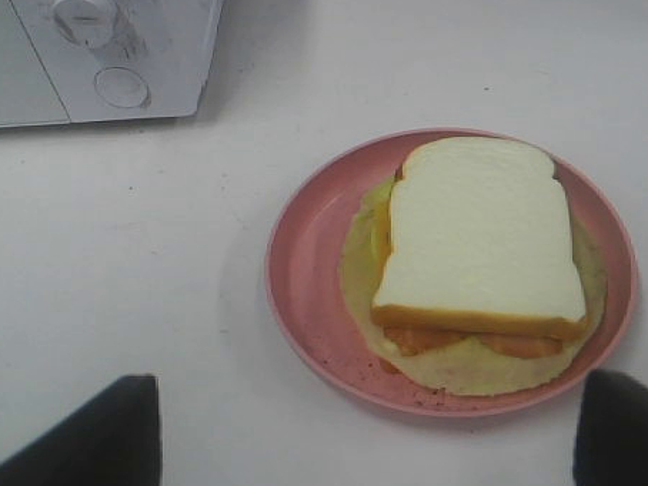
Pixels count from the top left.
<question>Relative to the camera, is pixel x=44, y=331 nearer than pixel x=564, y=109? Answer yes or no.</question>
<answer>Yes.</answer>
<question>Checking: how far is pixel x=631, y=146 from my camera right now? Report lengths in m.</question>
<answer>0.49</answer>
<question>what depth is pixel x=476, y=168 at
Report lengths in m.</question>
<answer>0.41</answer>
